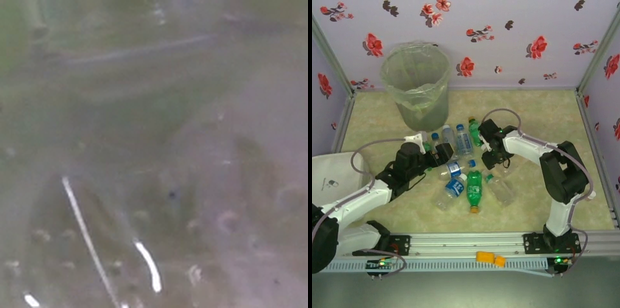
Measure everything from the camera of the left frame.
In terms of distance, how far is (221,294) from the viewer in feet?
0.231

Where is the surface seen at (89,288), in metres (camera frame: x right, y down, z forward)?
(-0.007, 0.015, 0.070)

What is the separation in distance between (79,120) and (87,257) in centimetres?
1.7

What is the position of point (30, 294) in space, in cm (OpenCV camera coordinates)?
(-1.4, 1.6, 7.2)

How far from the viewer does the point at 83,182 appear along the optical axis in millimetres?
73

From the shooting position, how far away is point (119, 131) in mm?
75

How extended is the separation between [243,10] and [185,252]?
0.051 metres

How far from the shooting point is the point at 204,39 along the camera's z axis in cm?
8.3

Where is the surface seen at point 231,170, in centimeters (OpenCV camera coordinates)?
(0.9, 0.2, 7.3)

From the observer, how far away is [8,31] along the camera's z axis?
10.2 cm

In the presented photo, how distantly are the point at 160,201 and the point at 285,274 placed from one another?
1.7cm

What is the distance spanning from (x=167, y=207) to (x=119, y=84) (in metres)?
0.017

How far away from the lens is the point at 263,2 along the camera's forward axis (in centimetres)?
10.5

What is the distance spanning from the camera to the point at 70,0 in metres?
0.086

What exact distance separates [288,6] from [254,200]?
46 millimetres

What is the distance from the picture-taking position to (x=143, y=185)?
0.239 feet

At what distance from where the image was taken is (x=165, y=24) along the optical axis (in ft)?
0.276
